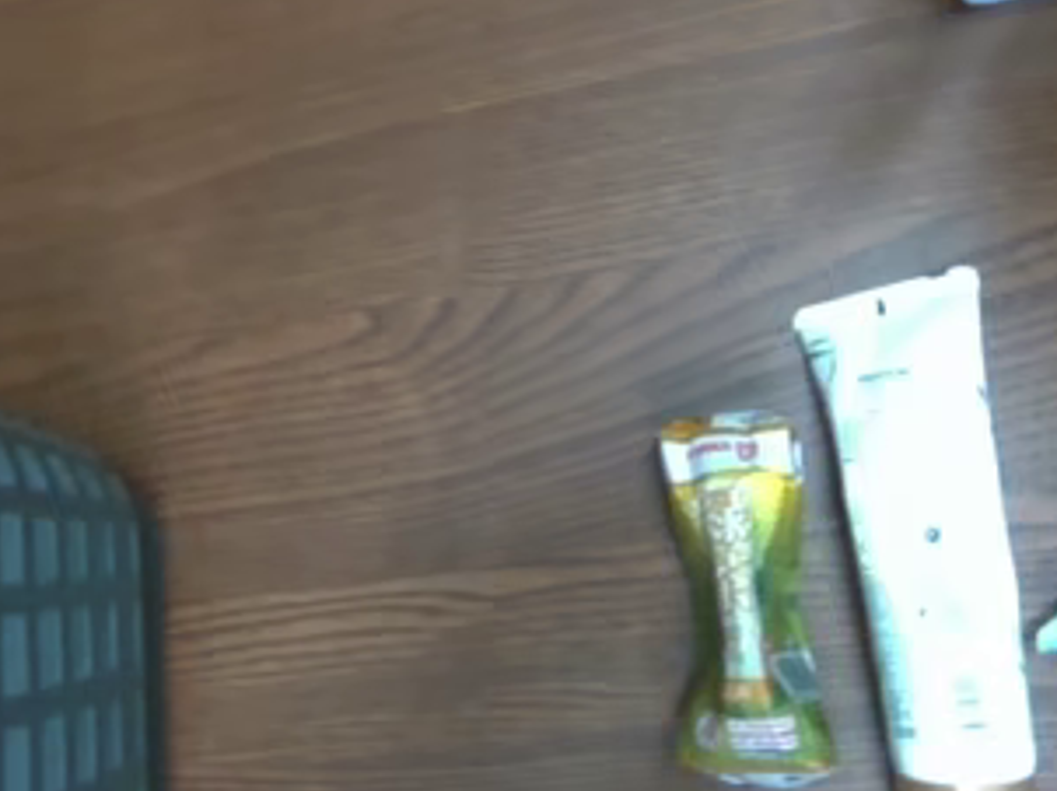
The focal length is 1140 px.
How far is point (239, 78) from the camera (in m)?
0.584
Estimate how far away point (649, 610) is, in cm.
47.7
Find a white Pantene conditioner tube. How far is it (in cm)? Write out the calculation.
Position in the image: (894, 341)
Edge pixels: (863, 578), (1009, 559)
Size in pixels = √((1009 − 863)² + (578 − 559)²) = 147 px
True size ≈ 5.5 cm
Distance = focal length × true size ÷ size in pixels = 1140 × 5.5 ÷ 147 = 42.7 cm
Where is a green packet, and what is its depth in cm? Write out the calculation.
Position in the image: (754, 722)
Edge pixels: (737, 413), (759, 784)
Size in pixels = √((759 − 737)² + (784 − 413)²) = 372 px
True size ≈ 13.3 cm
Distance = focal length × true size ÷ size in pixels = 1140 × 13.3 ÷ 372 = 40.8 cm
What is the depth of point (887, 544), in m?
0.424
